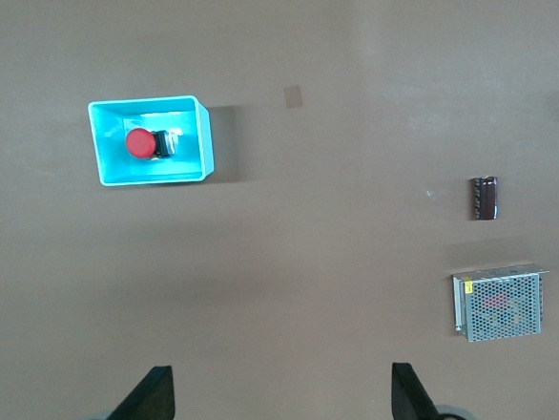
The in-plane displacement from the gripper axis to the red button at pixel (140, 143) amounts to 20.6 cm left and 15.0 cm up.
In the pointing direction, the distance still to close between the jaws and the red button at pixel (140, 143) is 32.4 cm.
